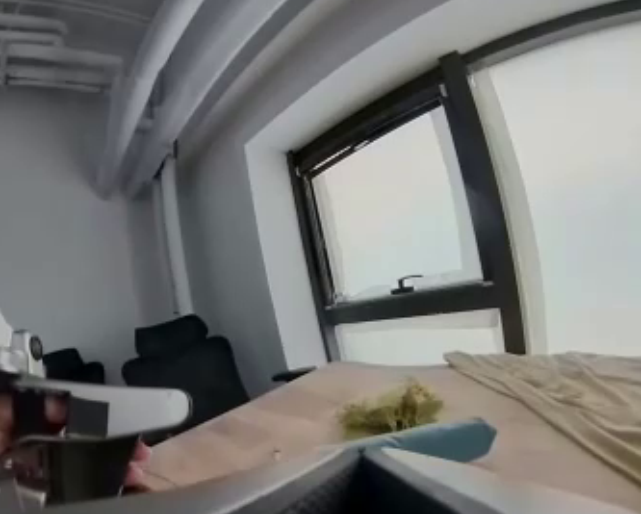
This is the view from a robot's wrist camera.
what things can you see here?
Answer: there's a dried yellow-green plant bunch, a blue-grey object, a beige cloth, black office chairs, a window, pipes and part of a gripper.
closest to cam between the point at (x=370, y=416) and the point at (x=445, y=437)?
Answer: That would be the point at (x=445, y=437).
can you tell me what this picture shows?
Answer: it's a tilted view of a room with a big dark-framed window, where a yellowish plant bunch and some crumpled fabric lie on a table near black chairs.
Which of the point at (x=326, y=255) or the point at (x=403, y=178) is the shorter distance from the camera?
Answer: It looks like the point at (x=403, y=178) is nearer.
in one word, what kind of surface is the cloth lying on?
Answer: table
Who's farther from the camera here, the point at (x=511, y=60) or the point at (x=241, y=493)?
Answer: The point at (x=511, y=60) is deeper.
